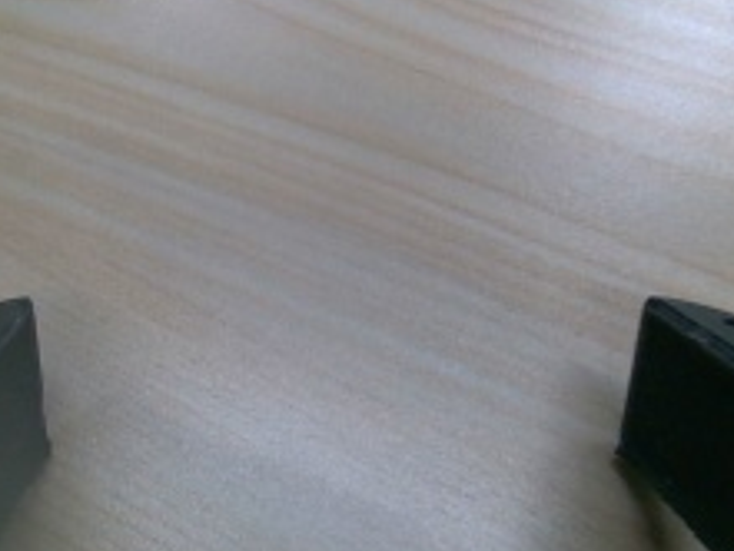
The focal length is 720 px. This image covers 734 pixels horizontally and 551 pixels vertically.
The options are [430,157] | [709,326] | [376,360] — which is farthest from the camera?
[430,157]

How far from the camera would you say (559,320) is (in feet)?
0.380

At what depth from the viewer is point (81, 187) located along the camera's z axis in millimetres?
119

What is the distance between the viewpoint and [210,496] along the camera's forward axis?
0.317ft

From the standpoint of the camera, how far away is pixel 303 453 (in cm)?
10.1

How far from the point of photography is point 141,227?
0.116 m

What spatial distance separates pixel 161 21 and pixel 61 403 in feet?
0.261

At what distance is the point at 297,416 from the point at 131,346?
2.7 centimetres

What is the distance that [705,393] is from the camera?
0.083 meters

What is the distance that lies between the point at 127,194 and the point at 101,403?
0.037 m

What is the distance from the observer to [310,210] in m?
0.121

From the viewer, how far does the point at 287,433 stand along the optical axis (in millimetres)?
102

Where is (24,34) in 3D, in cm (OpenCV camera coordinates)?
(-6.7, -4.7, 13.5)

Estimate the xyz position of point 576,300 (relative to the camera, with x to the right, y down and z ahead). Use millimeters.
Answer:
(32, 4, 118)

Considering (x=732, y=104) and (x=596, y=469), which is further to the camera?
(x=732, y=104)

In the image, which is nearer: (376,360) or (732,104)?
(376,360)

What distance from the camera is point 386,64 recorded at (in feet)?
0.457

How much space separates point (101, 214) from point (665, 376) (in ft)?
0.283

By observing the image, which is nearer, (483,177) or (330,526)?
(330,526)

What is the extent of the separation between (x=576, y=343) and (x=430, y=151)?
1.62 inches

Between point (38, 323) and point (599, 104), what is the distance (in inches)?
4.15

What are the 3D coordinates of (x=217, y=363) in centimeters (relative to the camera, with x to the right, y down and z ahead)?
(-2.2, 1.3, 10.6)

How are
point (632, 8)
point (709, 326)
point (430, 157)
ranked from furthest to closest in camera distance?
point (632, 8), point (430, 157), point (709, 326)
